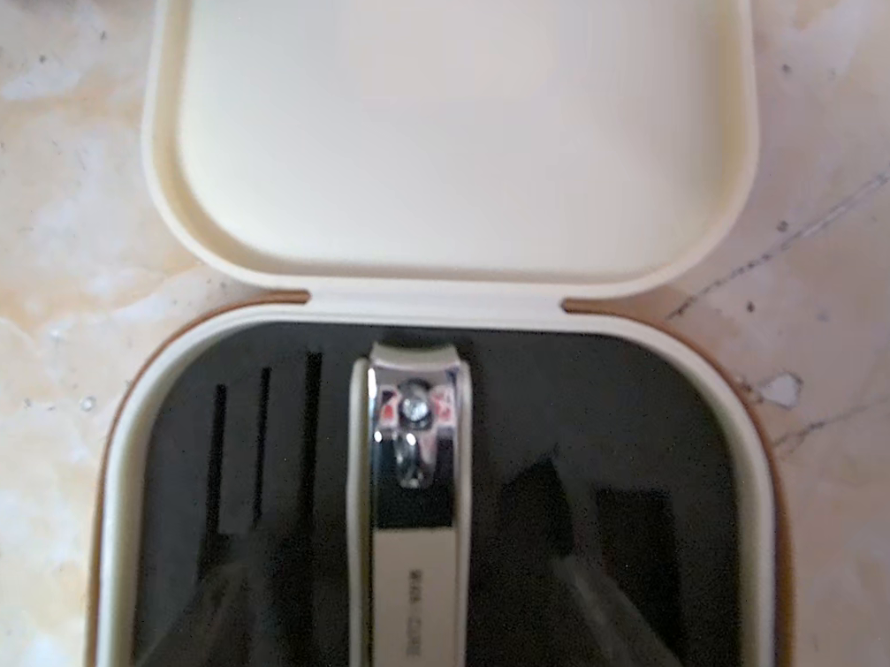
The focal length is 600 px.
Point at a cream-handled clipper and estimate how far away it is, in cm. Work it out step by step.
Location: (410, 428)
Opposite edges: (351, 580), (466, 582)
Apparent size = √((466 − 351)² + (582 − 580)²) = 115 px
Physical size ≈ 1.9 cm
Depth = focal length × physical size ÷ apparent size = 600 × 1.9 ÷ 115 = 9.9 cm
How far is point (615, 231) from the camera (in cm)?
11.2
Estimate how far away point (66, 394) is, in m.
0.119
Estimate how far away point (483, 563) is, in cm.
9.8
